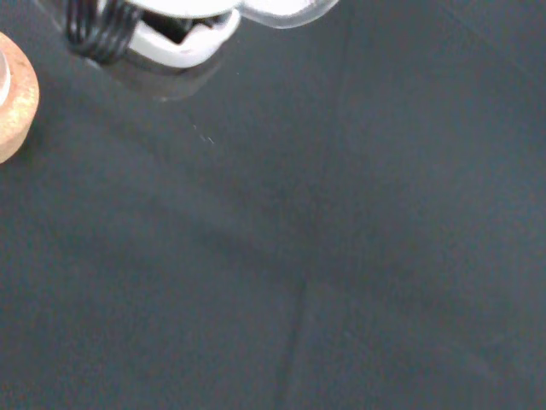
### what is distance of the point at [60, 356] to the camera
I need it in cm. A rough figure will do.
26 centimetres

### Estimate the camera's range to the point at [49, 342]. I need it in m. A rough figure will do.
0.26 metres

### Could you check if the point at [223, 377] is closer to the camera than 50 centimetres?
yes

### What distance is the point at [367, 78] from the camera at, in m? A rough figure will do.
0.50 metres

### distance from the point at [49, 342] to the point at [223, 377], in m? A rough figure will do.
0.10 metres

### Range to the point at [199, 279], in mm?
322 millimetres

